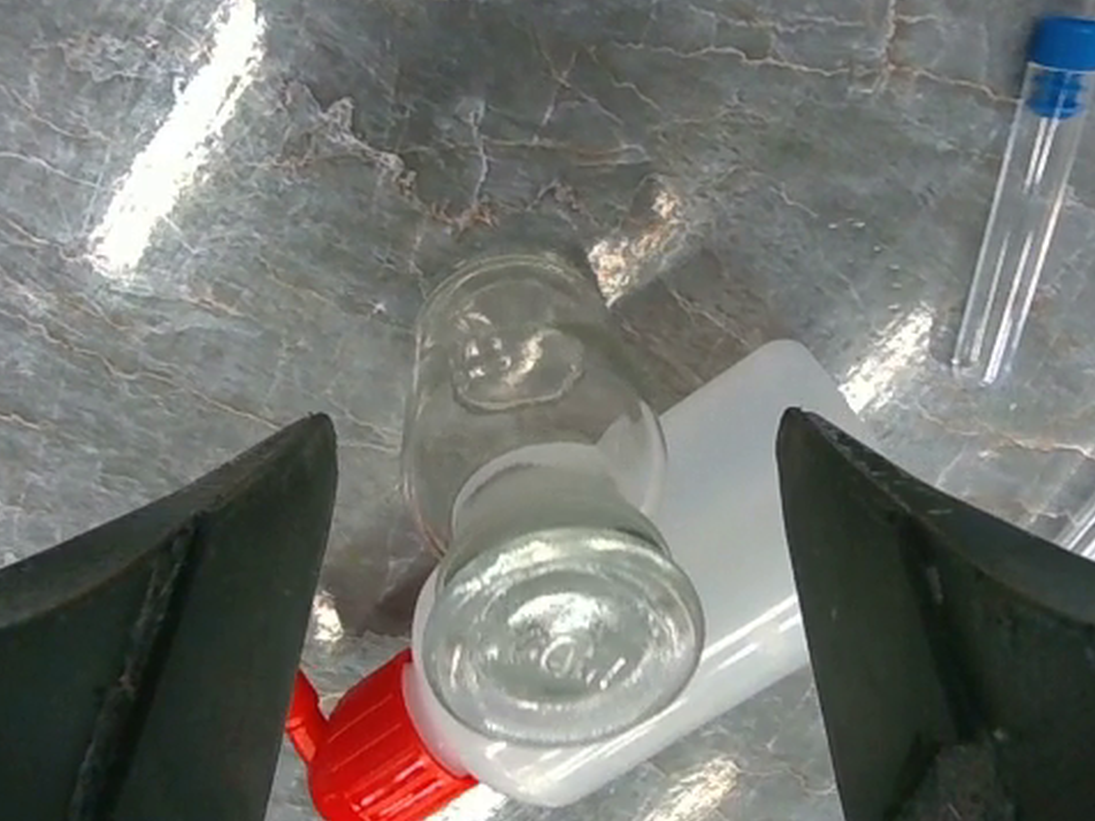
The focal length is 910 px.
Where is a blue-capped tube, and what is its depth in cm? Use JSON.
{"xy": [1070, 44], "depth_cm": 17.5}
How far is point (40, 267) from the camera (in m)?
0.18
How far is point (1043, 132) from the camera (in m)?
0.19
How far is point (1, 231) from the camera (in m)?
0.17
